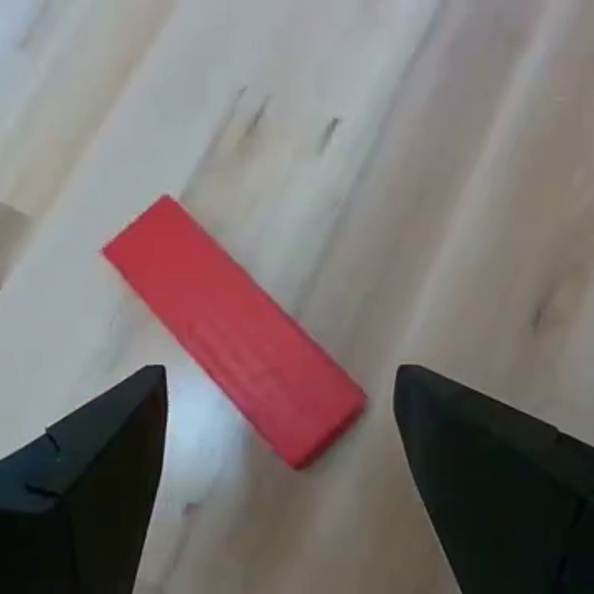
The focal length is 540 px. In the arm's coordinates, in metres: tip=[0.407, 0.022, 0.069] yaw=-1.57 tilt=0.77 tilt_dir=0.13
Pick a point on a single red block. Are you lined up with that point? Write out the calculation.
Single red block: pixel (230, 348)
Where the gripper would land if lowered vertically: (287, 432)
Offset right in the picture ≈ -0.016 m
Offset up in the picture ≈ 0.024 m
Picture right, in the arm's axes = (cos(yaw), sin(yaw)) = (cos(-1.57), sin(-1.57)) = (0.001, -1.000)
Picture up, in the arm's axes = (-sin(yaw), cos(yaw)) = (1.000, 0.001)
Move = offset right × picture right + offset up × picture up = -0.016 × (0.001, -1.000) + 0.024 × (1.000, 0.001) = (0.024, 0.016) m
Target = tip + move = (0.407, 0.022) + (0.024, 0.016) = (0.431, 0.038) m
Length of the move = √(0.024² + 0.016²) = 0.029 m
Lined up (within 0.02 m)? 0.029 ≥ 0.02, so no
